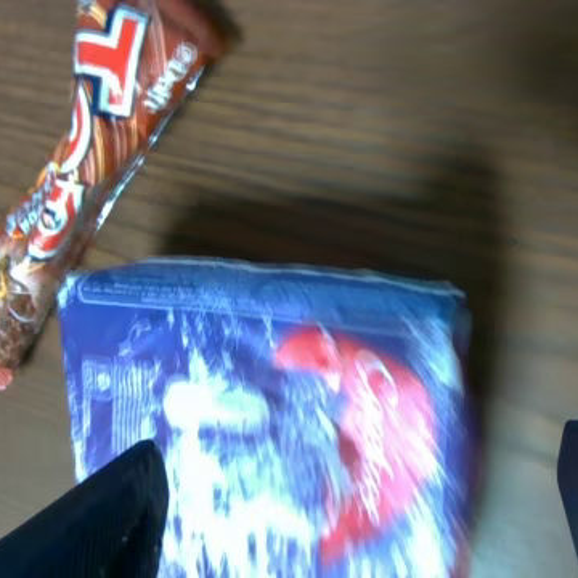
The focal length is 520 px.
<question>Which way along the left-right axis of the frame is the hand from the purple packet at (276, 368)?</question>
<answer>right</answer>
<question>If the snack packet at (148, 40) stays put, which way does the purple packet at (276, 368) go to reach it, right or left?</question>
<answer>left</answer>
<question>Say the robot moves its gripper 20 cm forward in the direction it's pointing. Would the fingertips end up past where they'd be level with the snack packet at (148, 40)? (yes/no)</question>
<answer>Yes</answer>
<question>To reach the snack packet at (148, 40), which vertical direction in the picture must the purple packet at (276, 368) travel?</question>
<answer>up</answer>
